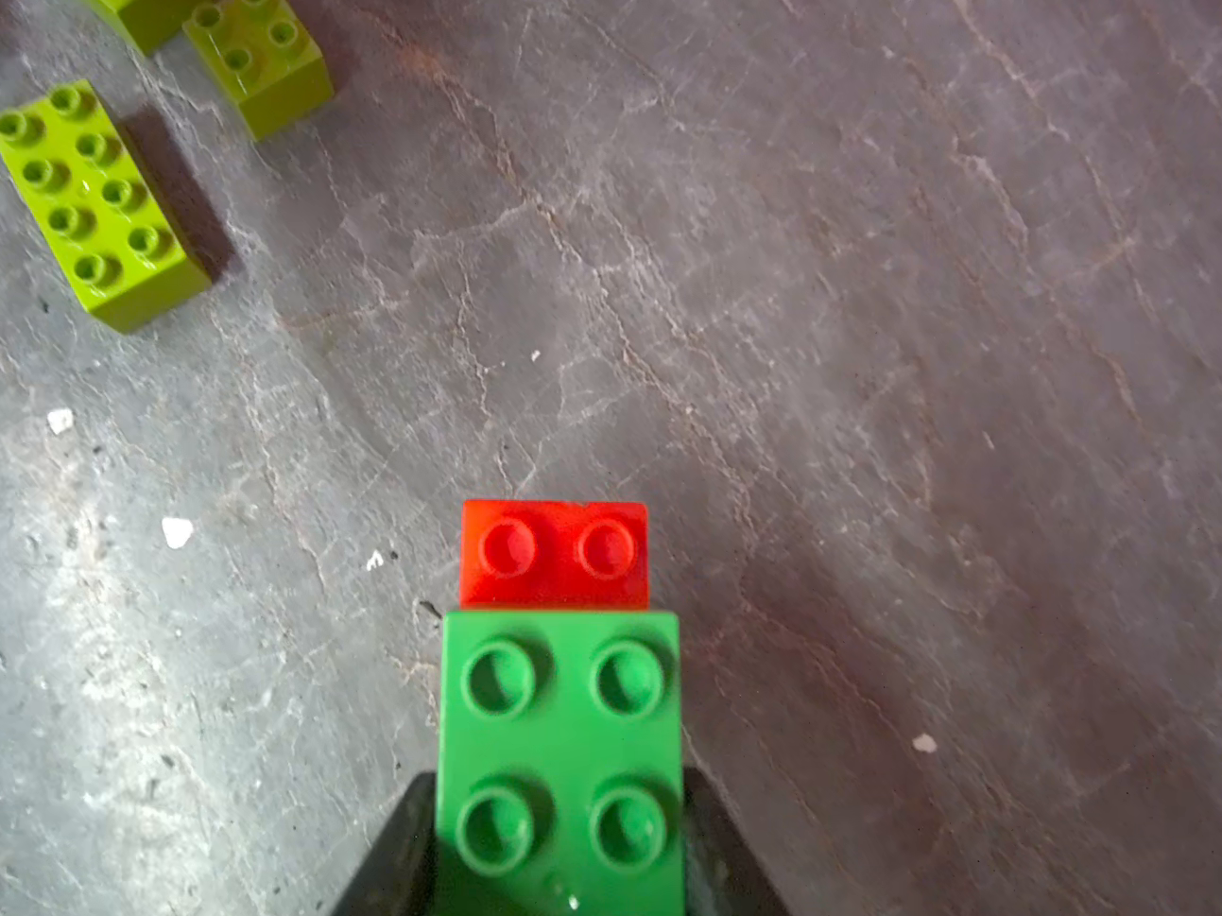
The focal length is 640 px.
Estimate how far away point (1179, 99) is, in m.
0.256
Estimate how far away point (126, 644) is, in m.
0.186
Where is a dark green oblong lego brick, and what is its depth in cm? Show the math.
Position in the image: (562, 793)
Endpoints: (436, 821), (679, 821)
Size in the image = 679 - 436 = 243 px
Physical size: about 3.2 cm
Depth = focal length * physical size / size in the image = 640 * 3.2 / 243 = 8.4 cm
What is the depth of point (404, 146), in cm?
22.1
